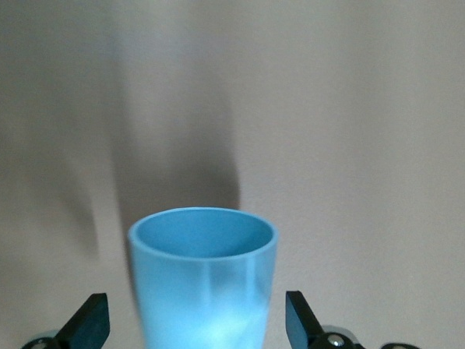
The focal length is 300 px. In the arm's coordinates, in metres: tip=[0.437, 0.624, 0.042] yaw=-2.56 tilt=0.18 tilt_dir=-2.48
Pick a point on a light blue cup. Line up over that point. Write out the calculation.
Light blue cup: pixel (204, 260)
Going straight down, the gripper lands at: (197, 297)
Gap right in the picture ≈ 0.000 m
Gap up in the picture ≈ 0.031 m
Picture right, in the arm's axes = (cos(yaw), sin(yaw)) = (cos(-2.56), sin(-2.56)) = (-0.836, -0.549)
Picture up, in the arm's axes = (-sin(yaw), cos(yaw)) = (0.549, -0.836)
Move = gap right × picture right + gap up × picture up = 0.000 × (-0.836, -0.549) + 0.031 × (0.549, -0.836) = (0.017, -0.026) m
New position = tip + move = (0.437, 0.624) + (0.017, -0.026) = (0.454, 0.598) m
Distance to move = √(0.017² + (-0.026)²) = 0.031 m
Lined up to begin with (within 0.02 m)? 0.031 ≥ 0.02, so no
